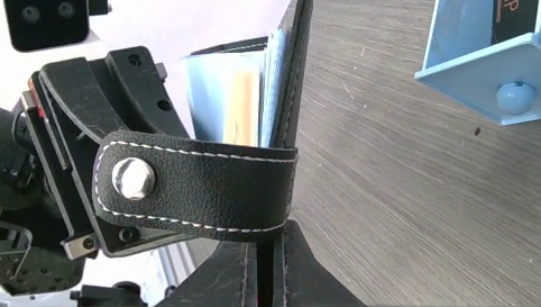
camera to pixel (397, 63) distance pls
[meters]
about 0.422 m
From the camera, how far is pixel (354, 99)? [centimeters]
about 46.3 cm
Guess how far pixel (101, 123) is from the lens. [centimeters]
about 22.5 cm
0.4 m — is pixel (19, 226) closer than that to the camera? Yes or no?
yes
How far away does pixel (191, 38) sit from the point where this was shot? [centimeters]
about 72.6 cm
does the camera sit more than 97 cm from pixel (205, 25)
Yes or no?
no
